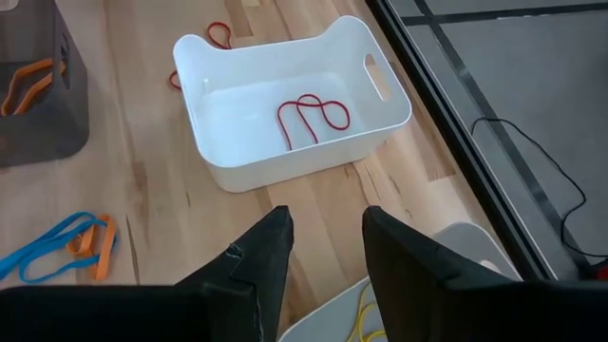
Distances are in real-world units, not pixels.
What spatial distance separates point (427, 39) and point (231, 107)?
179.8 centimetres

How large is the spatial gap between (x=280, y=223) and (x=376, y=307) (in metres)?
0.237

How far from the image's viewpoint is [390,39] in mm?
435

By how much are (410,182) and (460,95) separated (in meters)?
1.539

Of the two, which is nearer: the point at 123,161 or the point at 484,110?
the point at 123,161

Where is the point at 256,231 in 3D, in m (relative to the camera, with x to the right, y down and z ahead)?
(-0.013, 0.017, 0.084)

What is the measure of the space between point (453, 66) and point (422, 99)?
1585 millimetres

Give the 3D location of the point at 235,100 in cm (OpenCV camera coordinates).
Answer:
(-7.7, -7.8, 34.8)

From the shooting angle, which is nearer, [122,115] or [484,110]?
[122,115]

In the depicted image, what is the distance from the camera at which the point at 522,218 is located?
1388 mm

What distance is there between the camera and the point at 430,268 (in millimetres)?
65

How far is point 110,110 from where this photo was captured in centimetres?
32.1

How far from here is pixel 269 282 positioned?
0.067m

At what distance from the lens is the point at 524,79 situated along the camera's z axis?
1803mm

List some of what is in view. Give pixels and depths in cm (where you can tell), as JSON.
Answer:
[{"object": "red band", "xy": [306, 123]}, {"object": "white basket", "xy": [294, 105], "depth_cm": 35.9}]

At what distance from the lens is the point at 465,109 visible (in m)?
1.611

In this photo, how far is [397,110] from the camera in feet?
0.996

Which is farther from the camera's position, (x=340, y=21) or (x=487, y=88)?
(x=487, y=88)
